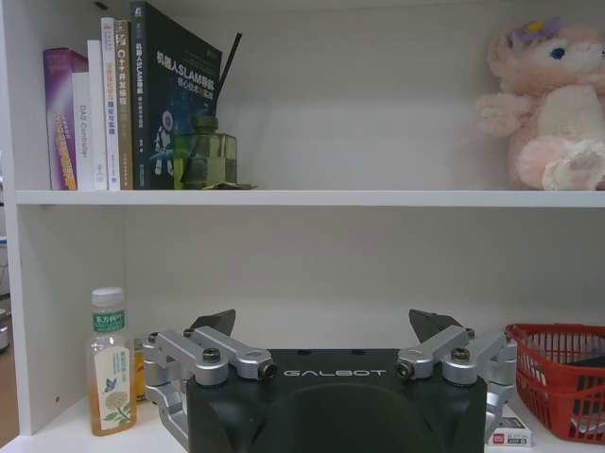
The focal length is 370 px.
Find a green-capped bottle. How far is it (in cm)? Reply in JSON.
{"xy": [112, 374], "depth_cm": 51.9}
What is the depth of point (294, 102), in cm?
67.4
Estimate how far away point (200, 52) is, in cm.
62.2
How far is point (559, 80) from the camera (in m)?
0.527
